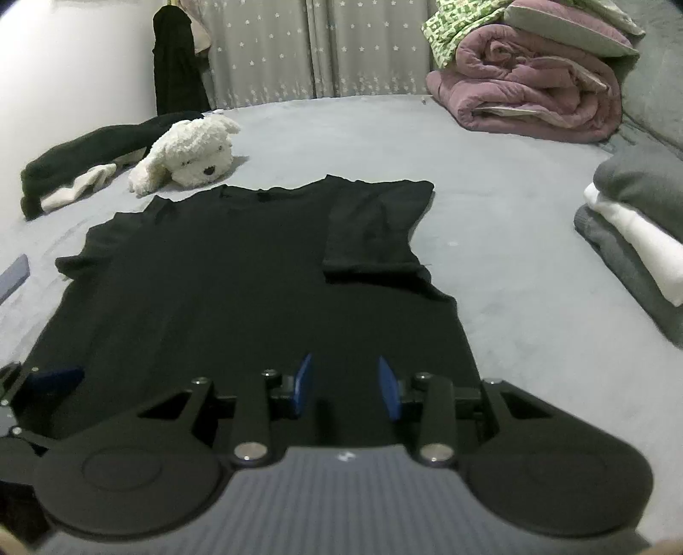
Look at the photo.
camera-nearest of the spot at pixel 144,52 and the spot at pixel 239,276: The spot at pixel 239,276.
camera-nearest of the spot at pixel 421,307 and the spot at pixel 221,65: The spot at pixel 421,307.
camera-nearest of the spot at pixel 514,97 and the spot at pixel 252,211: The spot at pixel 252,211.
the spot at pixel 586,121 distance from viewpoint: 58 centimeters.
